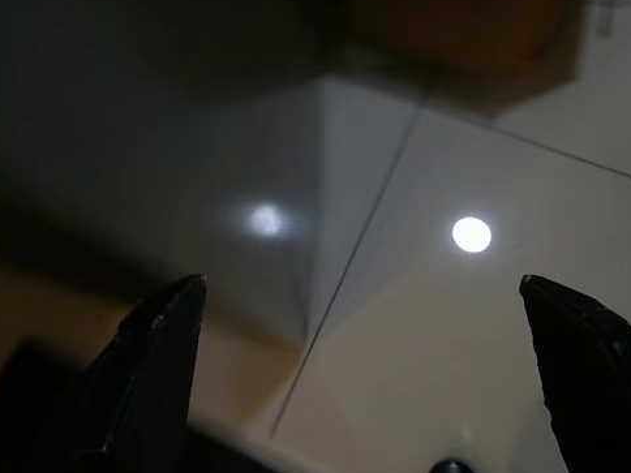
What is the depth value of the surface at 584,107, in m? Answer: about 0.825 meters
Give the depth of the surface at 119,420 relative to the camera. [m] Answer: about 0.071 meters
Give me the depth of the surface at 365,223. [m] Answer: about 0.785 meters
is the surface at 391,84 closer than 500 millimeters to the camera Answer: no
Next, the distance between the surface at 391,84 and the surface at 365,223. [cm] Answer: about 25.0 centimeters
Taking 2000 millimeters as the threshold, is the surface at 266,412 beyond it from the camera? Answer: no
